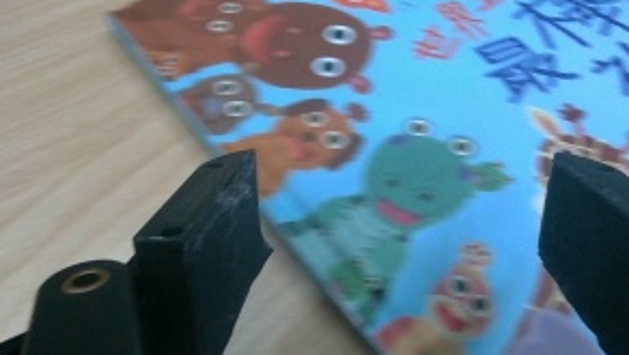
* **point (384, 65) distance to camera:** 16.1 centimetres.
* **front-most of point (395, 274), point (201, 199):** Point (201, 199).
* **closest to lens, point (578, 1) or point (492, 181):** Point (492, 181).
